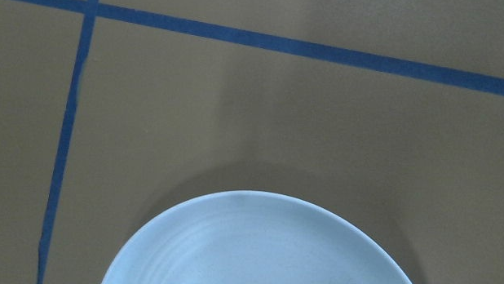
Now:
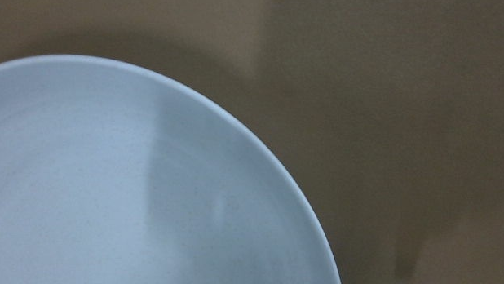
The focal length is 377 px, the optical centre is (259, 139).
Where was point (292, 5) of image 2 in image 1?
[405, 157]
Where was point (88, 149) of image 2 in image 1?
[255, 245]
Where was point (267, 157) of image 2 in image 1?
[395, 268]
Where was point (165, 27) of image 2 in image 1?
[314, 165]
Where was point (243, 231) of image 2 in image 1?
out of view
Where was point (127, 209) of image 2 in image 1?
out of view
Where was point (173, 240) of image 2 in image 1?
out of view
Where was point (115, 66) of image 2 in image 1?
[293, 200]
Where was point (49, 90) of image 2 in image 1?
[239, 208]
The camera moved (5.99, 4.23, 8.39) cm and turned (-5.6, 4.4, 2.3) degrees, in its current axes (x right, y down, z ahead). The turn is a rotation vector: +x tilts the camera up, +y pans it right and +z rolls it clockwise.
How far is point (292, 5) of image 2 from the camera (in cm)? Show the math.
Same point in image 1: (405, 157)
Lens distortion: small
With the camera's turn undone = (405, 157) rotated by (5.6, -4.4, -2.3) degrees = (373, 115)
Shift in y = 115 - 5 = 110 px
Pixels from centre = 115 - 139 = -24 px
Depth = (focal length * move down - pixels from centre * move ahead) / shift = (377 * 4.23 - (-24) * 8.39) / 110 = (1594.71 - (-201.36)) / 110 = 1796.07 / 110 = 16.3 cm
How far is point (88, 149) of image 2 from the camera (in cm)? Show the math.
Same point in image 1: (255, 245)
Lens distortion: small
With the camera's turn undone = (255, 245) rotated by (5.6, -4.4, -2.3) degrees = (230, 207)
Shift in x = 230 - 88 = 142 px
Pixels from centre = 230 - 259 = -29 px
Depth = (focal length * move right - pixels from centre * move ahead) / shift = (377 * 5.99 - (-29) * 8.39) / 142 = (2258.23 - (-243.31)) / 142 = 2501.54 / 142 = 17.6 cm
